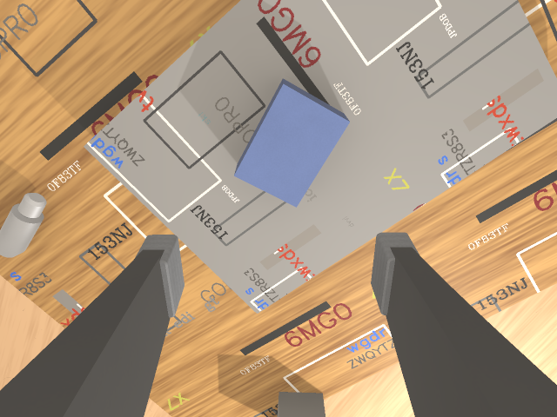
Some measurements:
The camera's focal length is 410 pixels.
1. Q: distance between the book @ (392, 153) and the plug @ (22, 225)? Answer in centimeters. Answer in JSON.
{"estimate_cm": 23.4}
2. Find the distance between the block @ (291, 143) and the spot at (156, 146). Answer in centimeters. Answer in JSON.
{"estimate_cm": 8.0}
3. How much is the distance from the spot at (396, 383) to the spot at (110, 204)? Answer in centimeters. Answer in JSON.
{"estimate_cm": 26.9}
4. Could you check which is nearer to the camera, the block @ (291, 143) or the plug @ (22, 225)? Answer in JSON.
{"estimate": "block"}
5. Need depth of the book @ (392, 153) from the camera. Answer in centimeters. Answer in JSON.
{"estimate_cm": 23.7}
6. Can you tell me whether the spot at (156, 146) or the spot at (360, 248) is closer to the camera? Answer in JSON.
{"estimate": "spot at (156, 146)"}
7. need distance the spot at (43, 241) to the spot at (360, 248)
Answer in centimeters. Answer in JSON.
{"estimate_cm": 22.2}
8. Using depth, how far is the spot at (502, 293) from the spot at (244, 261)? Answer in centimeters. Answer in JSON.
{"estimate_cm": 19.5}
